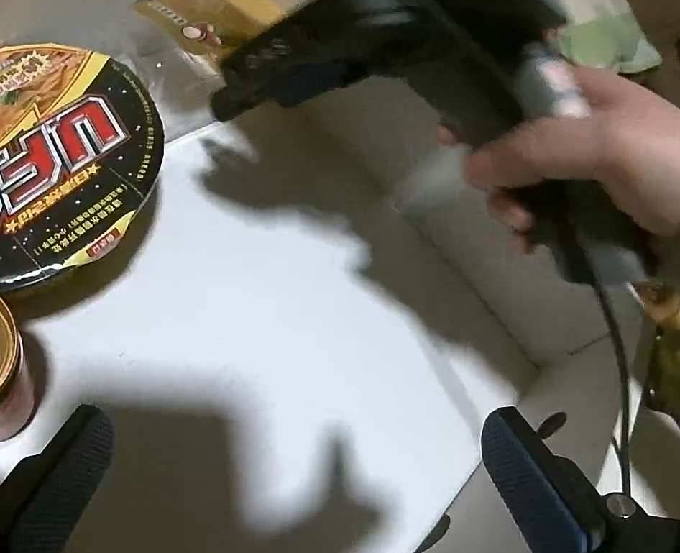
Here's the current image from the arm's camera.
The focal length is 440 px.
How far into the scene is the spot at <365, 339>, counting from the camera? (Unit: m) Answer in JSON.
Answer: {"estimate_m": 0.253}
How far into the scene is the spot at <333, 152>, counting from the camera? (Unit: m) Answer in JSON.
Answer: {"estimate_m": 0.316}
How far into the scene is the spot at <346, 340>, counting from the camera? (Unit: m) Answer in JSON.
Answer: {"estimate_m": 0.247}
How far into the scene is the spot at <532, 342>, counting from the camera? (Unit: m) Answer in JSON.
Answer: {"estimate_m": 0.293}
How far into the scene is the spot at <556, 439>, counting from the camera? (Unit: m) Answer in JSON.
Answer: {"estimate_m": 0.199}
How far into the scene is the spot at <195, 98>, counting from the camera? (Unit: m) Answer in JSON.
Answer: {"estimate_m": 0.281}
